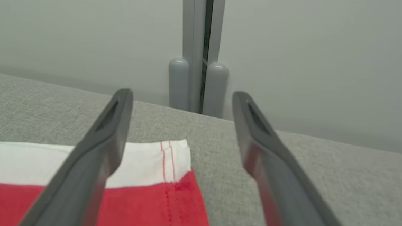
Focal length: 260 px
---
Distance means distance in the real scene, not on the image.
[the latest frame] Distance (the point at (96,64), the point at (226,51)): 257 millimeters
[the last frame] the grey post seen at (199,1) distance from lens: 384 millimeters
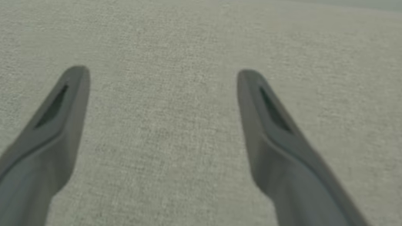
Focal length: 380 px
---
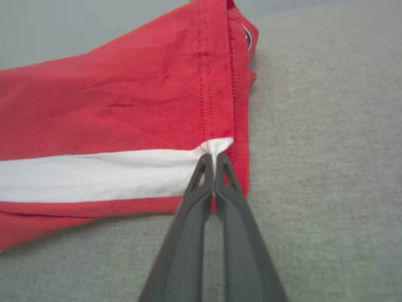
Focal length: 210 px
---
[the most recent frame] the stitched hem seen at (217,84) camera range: 118 millimeters
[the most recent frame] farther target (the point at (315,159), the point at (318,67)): the point at (318,67)
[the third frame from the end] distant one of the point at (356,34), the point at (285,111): the point at (285,111)
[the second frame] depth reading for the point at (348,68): 282 millimeters
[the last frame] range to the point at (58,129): 131 millimeters
